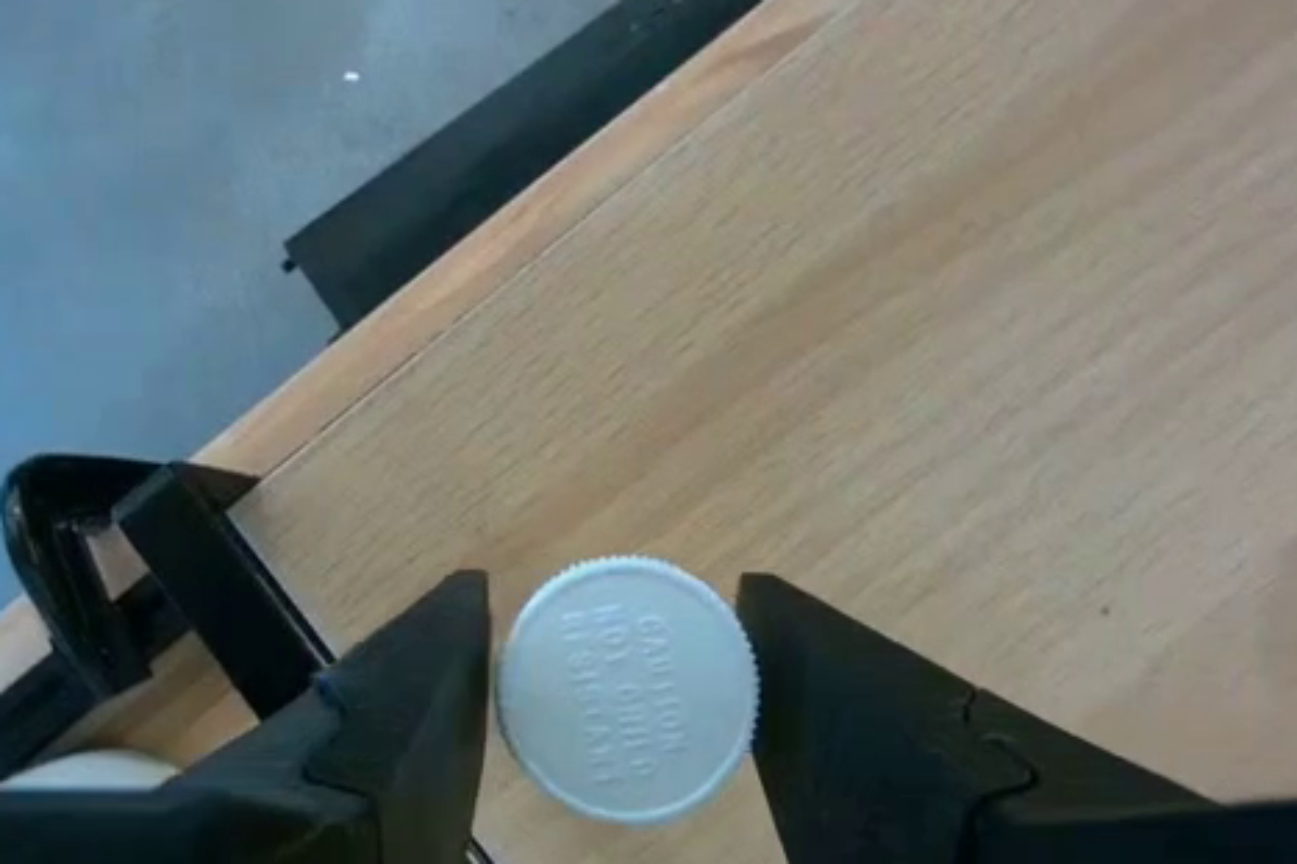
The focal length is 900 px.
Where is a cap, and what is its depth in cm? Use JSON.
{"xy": [623, 682], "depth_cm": 8.9}
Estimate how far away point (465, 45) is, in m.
1.198
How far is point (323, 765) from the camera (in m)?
0.061
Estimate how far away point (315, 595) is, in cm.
15.2
